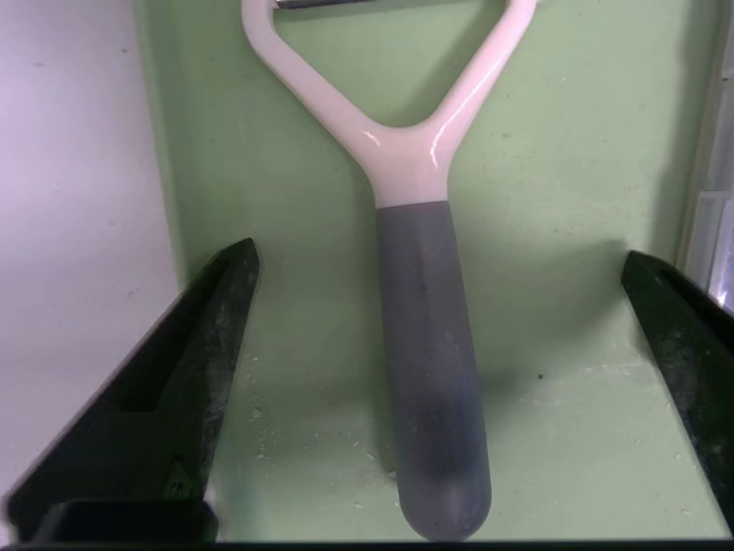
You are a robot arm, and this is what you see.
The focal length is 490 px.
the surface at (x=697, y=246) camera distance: 0.114 m
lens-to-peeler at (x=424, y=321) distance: 0.112 m
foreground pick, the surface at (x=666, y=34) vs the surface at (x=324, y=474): the surface at (x=666, y=34)
